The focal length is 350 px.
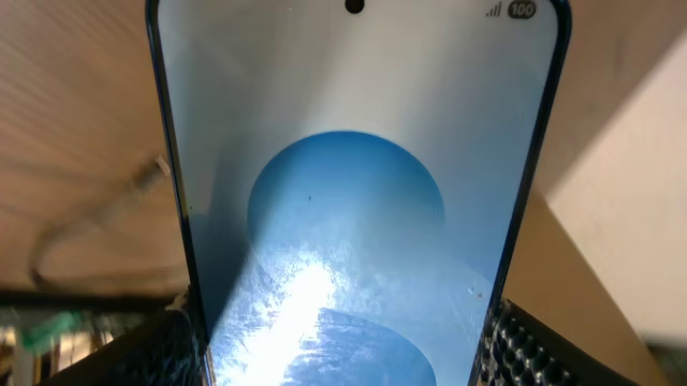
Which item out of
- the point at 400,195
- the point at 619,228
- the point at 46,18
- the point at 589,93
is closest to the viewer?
the point at 400,195

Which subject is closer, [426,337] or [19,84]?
[426,337]

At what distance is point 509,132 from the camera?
0.230 ft

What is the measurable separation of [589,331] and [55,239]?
1.000 metres

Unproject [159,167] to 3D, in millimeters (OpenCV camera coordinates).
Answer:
(-141, -19, 261)

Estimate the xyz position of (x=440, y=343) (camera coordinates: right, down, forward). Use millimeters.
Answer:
(25, 40, 91)

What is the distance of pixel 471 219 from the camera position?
0.255ft

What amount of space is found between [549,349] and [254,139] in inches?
2.90

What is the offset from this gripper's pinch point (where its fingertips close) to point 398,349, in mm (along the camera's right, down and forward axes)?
(15, 8, -3)

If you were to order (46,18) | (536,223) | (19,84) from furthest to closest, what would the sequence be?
(536,223)
(19,84)
(46,18)

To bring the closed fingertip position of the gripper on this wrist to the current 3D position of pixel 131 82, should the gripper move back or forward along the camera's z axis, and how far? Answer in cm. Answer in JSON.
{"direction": "forward", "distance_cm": 9.3}

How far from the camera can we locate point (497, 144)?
71 mm

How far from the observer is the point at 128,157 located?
239 millimetres

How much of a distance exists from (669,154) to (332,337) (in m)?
0.590

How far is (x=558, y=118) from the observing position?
45.1cm

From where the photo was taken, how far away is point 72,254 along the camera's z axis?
0.328 metres

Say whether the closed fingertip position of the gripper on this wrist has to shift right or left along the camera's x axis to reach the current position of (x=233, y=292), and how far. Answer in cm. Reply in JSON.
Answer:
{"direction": "left", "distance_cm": 2.7}

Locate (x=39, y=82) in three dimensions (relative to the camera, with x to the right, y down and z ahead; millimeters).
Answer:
(-152, -55, 171)

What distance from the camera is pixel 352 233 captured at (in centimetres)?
7.9

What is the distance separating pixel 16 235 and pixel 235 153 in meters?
0.315

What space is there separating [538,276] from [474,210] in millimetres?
941

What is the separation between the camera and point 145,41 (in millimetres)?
171

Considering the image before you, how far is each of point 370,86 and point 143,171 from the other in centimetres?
24.5

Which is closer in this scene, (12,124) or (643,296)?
(12,124)

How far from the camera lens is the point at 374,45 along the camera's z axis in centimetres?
6.4

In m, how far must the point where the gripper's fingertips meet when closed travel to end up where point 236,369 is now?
0.033

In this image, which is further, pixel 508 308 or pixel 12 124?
pixel 12 124
